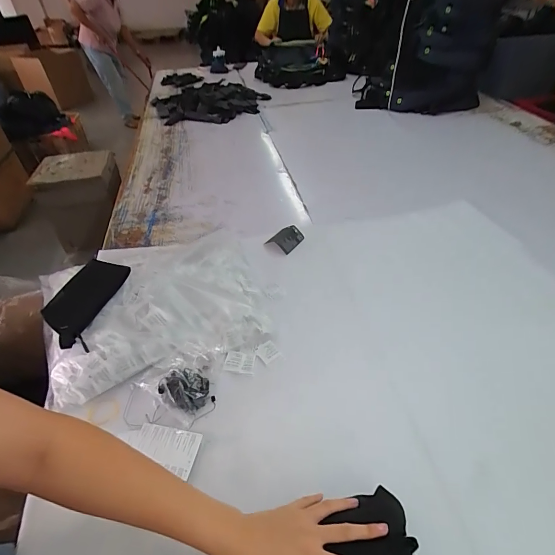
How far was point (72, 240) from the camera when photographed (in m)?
2.081

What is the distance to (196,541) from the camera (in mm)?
352

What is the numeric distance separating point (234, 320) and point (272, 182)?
2.572ft

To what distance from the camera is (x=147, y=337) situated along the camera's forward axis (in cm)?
65.7

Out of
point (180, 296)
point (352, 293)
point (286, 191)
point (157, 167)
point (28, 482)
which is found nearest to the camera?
point (28, 482)

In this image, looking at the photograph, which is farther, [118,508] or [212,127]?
[212,127]

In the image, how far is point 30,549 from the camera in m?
0.454

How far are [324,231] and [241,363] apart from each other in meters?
0.497

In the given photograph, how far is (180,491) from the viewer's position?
0.361 meters

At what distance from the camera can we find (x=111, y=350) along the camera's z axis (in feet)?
2.079

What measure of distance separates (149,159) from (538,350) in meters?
1.449

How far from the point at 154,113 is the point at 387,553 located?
6.812 ft

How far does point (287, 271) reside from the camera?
86.2cm

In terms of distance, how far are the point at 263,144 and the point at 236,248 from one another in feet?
2.709

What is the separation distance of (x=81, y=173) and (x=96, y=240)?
15.62 inches

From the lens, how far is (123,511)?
33.8 centimetres

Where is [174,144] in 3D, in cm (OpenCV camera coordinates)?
(-46.1, -59.4, 155.3)

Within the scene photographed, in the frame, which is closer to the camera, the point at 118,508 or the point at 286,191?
the point at 118,508

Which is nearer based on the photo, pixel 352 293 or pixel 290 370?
pixel 290 370

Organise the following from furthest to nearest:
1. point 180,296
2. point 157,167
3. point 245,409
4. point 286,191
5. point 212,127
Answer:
point 212,127 > point 157,167 > point 286,191 > point 180,296 > point 245,409

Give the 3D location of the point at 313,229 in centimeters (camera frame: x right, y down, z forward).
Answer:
(10.4, -14.0, 101.4)

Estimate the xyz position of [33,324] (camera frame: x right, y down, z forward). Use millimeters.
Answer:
(-739, 142, 1055)

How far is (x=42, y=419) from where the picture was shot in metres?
0.320
